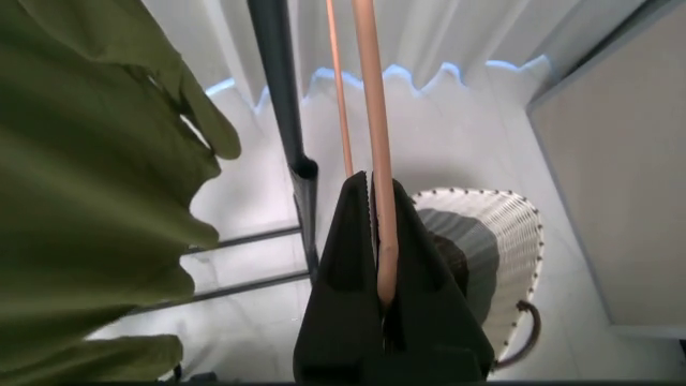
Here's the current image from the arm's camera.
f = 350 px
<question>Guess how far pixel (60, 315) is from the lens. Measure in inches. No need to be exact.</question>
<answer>14 in</answer>
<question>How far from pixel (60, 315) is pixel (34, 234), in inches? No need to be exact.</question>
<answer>4 in</answer>
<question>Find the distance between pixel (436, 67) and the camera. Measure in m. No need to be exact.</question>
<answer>1.22 m</answer>
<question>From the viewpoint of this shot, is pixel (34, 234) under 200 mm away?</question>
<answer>No</answer>
